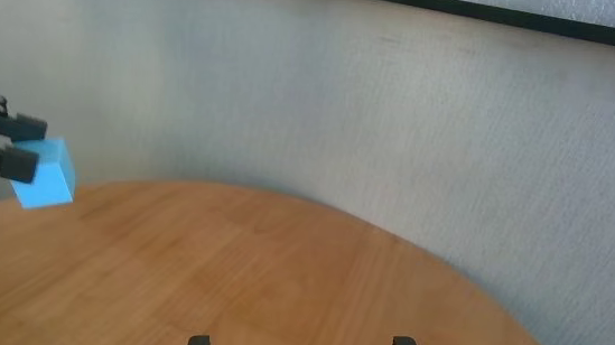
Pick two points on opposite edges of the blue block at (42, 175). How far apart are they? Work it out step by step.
True size ≈ 4.2 cm
Endpoints: (40, 141), (45, 205)
Size in pixels = sqrt((45 - 40)^2 + (205 - 141)^2) = 64 px
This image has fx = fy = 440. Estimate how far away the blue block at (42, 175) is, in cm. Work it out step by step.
Depth = focal length * true size / size in pixels = 440 * 4.2 / 64 = 28.9 cm
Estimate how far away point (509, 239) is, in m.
0.445
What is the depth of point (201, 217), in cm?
49.3
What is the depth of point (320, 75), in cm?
51.6
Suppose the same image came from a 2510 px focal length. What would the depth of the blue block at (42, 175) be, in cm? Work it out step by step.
Depth = focal length * true size / size in pixels = 2510 * 4.2 / 64 = 164.7 cm
